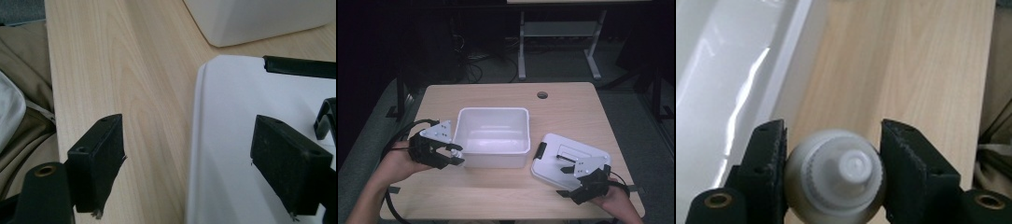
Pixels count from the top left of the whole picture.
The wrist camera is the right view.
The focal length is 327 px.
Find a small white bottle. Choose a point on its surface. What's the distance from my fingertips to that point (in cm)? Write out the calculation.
Where the fingertips would meet: at (832, 146), depth ≈ 11.4 cm
Small white bottle: at (835, 182), depth ≈ 8.4 cm
Forward = object depth − fingertip depth = 8.4 − 11.4 = -3.0 cm
Right of the fingertips ≈ -0.2 cm
Down from the fingertips ≈ 0.7 cm
Distance = √(forward² + right² + down²) = √((-3.0)² + (-0.2)² + 0.7²) = 3.1 cm
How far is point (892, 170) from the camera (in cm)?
9.4
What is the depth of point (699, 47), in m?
0.323
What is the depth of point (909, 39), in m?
0.314
